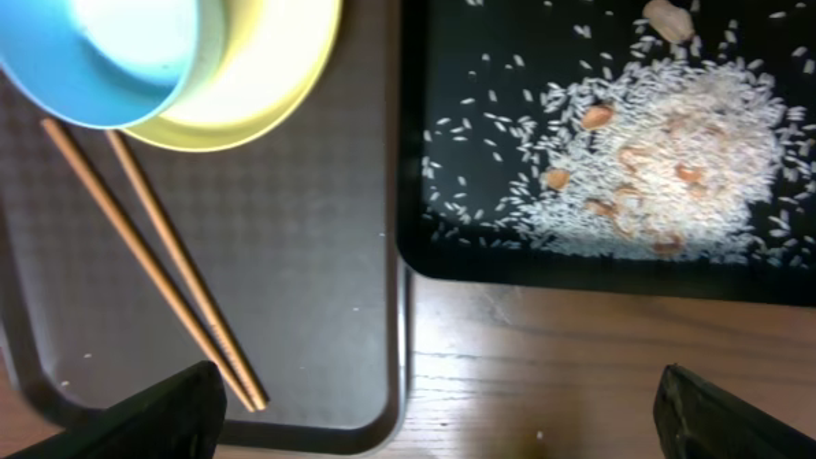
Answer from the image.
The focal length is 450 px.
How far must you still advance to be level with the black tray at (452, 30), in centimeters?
21

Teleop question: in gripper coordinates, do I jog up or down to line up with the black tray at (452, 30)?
up

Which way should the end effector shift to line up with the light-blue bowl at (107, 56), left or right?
left

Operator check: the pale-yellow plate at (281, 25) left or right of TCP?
left

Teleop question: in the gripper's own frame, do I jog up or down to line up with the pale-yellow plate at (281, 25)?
up

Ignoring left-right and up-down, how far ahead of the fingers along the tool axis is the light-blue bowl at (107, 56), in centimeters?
22

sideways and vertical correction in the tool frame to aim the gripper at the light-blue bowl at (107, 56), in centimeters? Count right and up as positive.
[-20, 6]

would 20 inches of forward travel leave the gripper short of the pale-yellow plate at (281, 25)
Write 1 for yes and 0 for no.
0

